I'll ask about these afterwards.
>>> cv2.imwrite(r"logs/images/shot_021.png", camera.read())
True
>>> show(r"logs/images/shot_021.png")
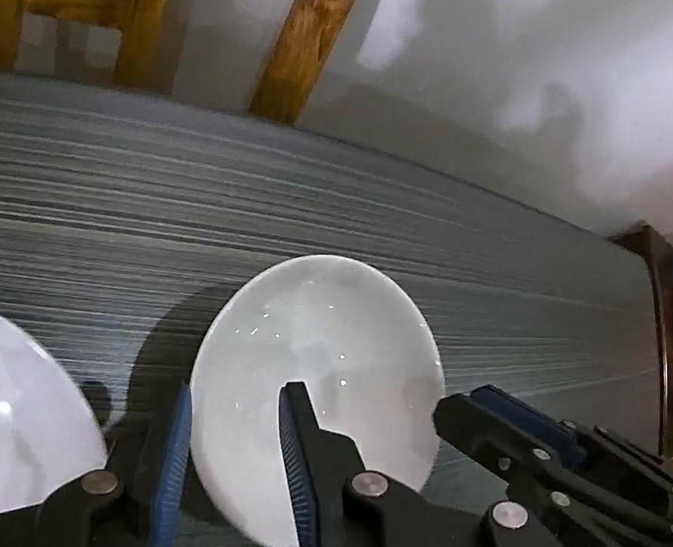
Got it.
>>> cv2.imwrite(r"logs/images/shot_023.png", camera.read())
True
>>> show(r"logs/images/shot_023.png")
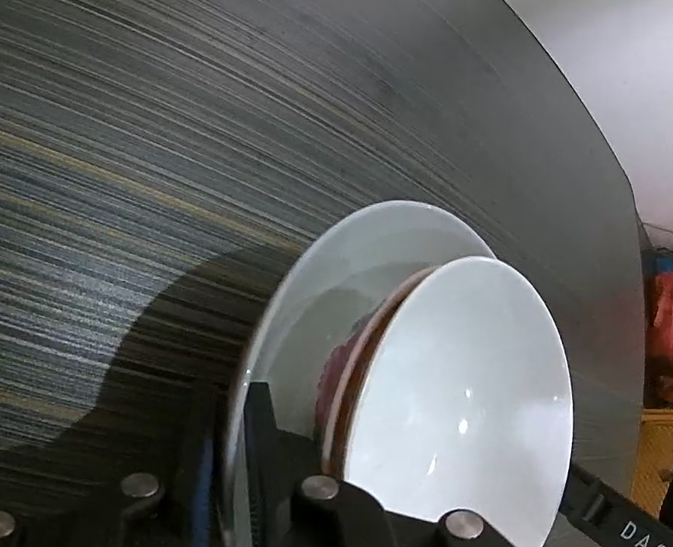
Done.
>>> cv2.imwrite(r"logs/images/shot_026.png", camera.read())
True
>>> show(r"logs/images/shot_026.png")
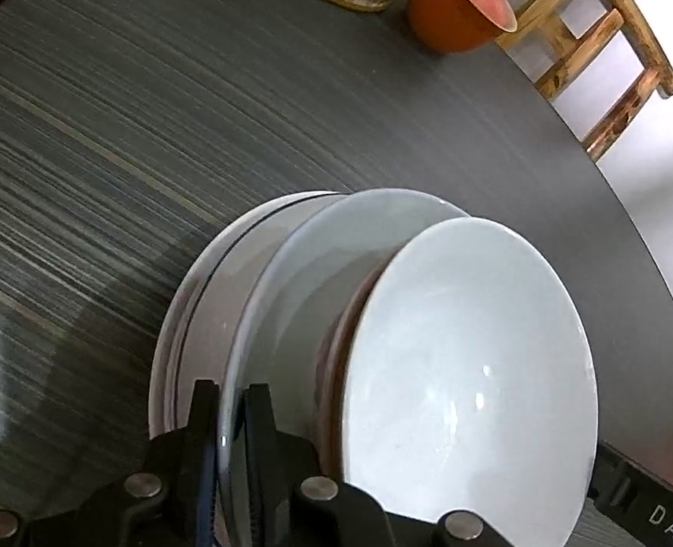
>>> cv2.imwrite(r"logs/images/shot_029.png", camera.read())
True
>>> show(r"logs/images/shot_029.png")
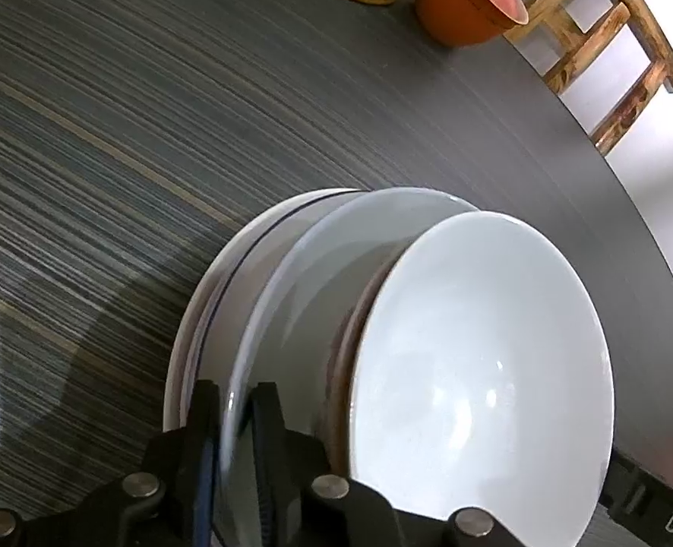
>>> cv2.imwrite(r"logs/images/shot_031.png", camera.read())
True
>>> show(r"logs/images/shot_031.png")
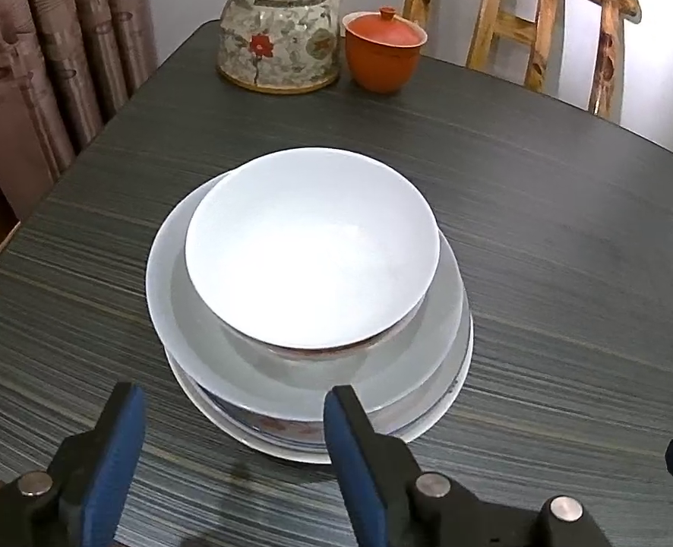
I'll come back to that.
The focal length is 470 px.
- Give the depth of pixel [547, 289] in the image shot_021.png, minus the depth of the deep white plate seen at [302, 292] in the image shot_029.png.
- 24.5 cm.
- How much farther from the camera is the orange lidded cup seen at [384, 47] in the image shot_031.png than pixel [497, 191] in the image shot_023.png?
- 10.1 cm.
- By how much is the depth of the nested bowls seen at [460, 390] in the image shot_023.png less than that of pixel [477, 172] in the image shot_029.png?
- 15.9 cm.
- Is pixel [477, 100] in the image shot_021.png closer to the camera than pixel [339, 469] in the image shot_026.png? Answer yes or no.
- No.
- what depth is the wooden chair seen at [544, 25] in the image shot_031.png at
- 60.3 cm.
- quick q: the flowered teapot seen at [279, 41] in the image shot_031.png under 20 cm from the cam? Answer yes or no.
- No.
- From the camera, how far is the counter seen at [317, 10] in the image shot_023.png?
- 22.1 cm.
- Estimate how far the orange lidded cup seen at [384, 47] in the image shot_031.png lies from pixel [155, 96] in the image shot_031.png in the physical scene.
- 23.7 cm.
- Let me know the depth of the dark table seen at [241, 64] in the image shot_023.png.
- 18.1 cm.
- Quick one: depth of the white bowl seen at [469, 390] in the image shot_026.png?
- 15.9 cm.
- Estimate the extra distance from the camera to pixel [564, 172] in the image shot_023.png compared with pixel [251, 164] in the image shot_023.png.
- 26.1 cm.
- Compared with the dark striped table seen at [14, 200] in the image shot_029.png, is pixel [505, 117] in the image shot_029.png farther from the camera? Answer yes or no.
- Yes.
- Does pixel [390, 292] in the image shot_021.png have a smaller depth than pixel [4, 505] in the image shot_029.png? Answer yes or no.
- No.
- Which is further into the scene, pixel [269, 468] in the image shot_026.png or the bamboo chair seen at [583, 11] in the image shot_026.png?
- The bamboo chair seen at [583, 11] in the image shot_026.png.
